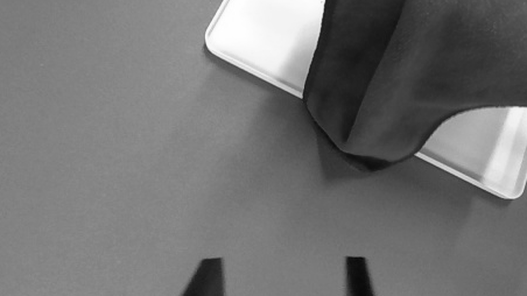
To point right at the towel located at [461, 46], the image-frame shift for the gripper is up.
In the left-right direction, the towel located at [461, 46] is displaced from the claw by 7.1 centimeters to the right.
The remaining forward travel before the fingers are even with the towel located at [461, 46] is 2.9 centimeters.
